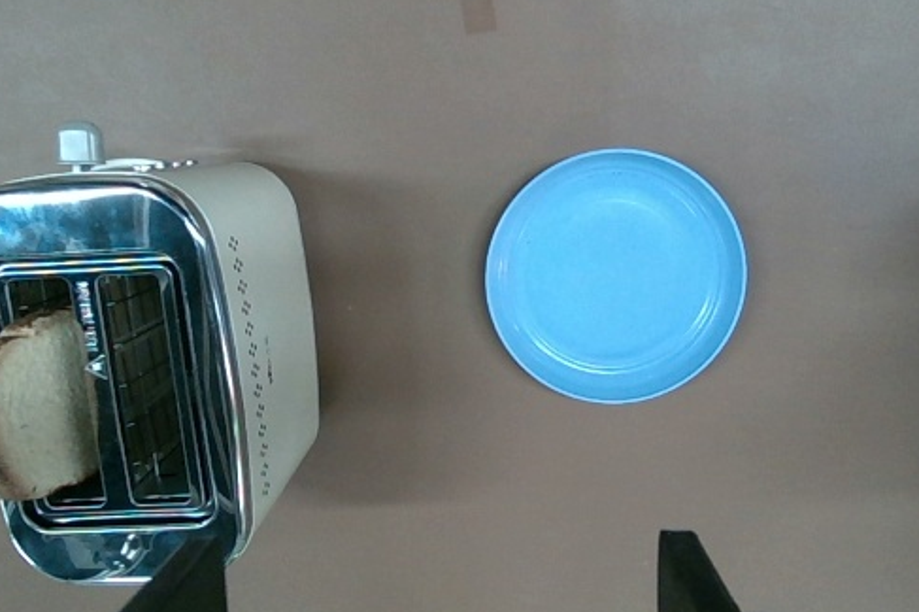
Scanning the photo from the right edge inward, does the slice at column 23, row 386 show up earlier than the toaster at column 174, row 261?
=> no
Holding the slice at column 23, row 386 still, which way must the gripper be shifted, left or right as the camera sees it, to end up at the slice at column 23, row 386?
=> left
